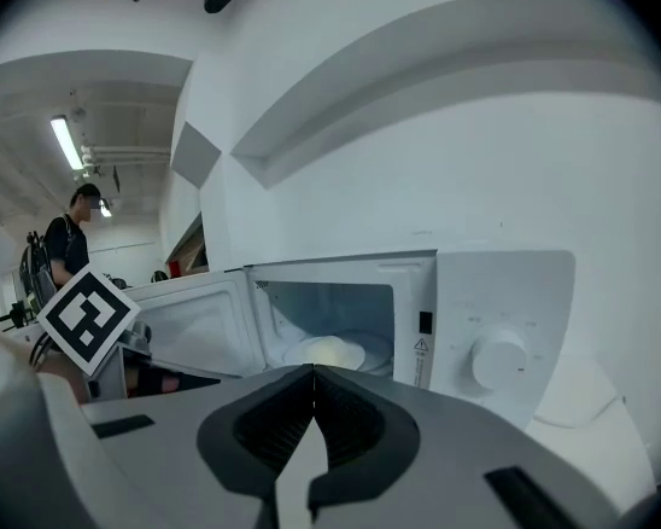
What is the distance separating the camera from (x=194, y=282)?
263 millimetres

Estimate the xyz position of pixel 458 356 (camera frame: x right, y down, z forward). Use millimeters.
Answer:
(92, 64, 106)

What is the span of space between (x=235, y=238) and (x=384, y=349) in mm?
607

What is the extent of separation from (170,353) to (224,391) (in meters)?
0.29

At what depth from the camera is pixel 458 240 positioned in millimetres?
343

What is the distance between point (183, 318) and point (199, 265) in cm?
91.0

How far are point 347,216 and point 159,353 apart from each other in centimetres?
52.9

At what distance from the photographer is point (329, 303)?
1.735 ft

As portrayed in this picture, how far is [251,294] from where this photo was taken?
0.34 metres

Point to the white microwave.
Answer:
(502, 315)

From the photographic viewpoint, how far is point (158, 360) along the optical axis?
21.2cm

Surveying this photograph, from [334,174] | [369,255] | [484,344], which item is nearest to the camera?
[484,344]

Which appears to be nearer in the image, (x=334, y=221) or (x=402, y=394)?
(x=402, y=394)

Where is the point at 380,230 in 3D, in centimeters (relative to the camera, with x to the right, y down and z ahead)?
(12.7, -8.8, 45.4)

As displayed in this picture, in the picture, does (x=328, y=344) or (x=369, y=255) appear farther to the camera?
(x=328, y=344)

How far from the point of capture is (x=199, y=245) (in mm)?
1542

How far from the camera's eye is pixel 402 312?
0.541 ft

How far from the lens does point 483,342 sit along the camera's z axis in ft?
0.31
